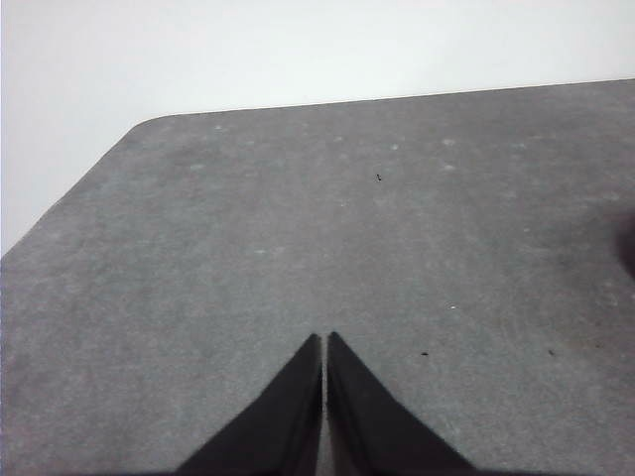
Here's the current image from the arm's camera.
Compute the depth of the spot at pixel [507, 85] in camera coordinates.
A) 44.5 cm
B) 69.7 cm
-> B
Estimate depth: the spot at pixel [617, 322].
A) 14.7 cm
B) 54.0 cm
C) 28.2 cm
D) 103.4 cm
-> C
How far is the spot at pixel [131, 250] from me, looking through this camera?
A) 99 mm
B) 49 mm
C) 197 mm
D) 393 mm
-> D
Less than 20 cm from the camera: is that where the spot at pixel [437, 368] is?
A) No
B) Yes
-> A
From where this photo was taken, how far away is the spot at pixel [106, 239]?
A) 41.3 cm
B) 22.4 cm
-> A
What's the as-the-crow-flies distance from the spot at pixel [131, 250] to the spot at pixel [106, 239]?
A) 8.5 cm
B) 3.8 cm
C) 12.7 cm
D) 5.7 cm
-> B
